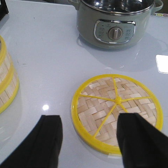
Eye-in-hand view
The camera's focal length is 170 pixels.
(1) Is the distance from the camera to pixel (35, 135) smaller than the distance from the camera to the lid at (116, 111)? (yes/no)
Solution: Yes
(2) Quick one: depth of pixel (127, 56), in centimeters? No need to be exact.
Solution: 56 centimeters
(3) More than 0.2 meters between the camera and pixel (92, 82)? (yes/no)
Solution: Yes
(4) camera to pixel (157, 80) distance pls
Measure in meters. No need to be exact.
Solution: 0.50 meters
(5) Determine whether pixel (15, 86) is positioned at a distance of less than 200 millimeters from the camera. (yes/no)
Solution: No
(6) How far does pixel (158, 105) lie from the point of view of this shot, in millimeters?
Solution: 426 millimeters
